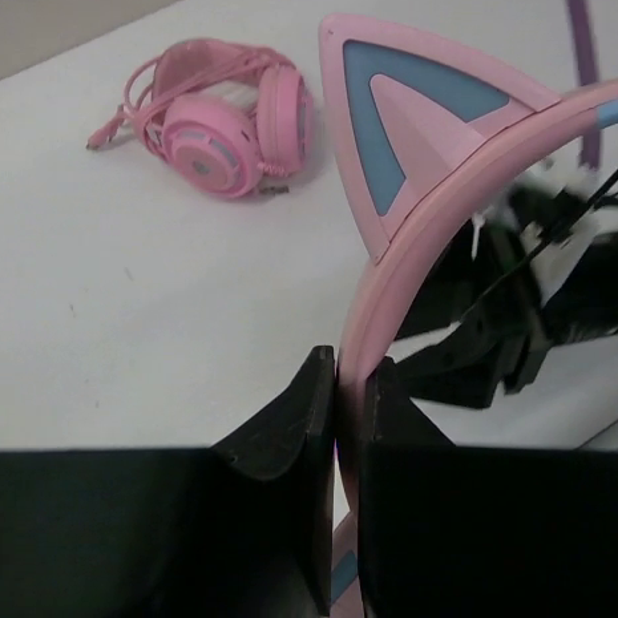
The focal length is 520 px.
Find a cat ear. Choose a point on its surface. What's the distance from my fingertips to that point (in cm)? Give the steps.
Where the fingertips would meet: pixel (354, 362), depth ≈ 14.9 cm
Cat ear: pixel (416, 100), depth ≈ 10.8 cm
Ahead = object depth − fingertip depth = 10.8 − 14.9 = -4.1 cm
Right of the fingertips ≈ 1.4 cm
Down from the fingertips ≈ -5.9 cm
Total distance = √(ahead² + right² + down²) = √((-4.1)² + 1.4² + (-5.9)²) = 7.3 cm
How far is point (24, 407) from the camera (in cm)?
49.1
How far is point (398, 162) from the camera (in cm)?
11.2
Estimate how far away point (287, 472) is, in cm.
6.0
